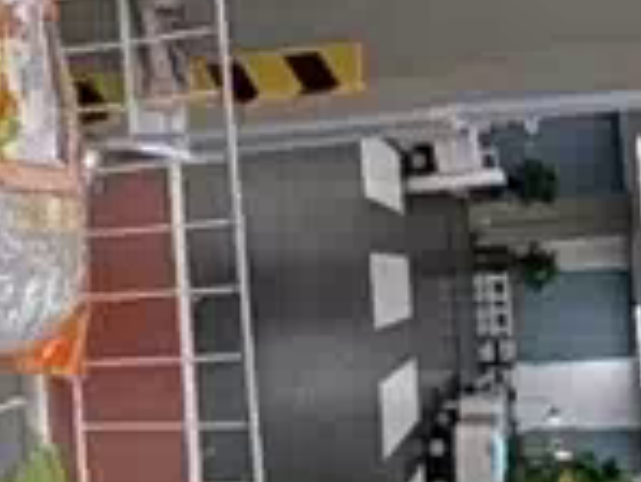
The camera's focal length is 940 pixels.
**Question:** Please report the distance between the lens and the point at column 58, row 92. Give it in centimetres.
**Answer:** 31.2

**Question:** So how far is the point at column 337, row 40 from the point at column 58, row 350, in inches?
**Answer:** 70.6

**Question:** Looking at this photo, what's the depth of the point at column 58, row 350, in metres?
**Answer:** 0.352

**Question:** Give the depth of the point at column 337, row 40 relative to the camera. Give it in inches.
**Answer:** 81.6

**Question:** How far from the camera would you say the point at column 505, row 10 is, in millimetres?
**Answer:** 1996

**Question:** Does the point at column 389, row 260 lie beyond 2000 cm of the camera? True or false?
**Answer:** False

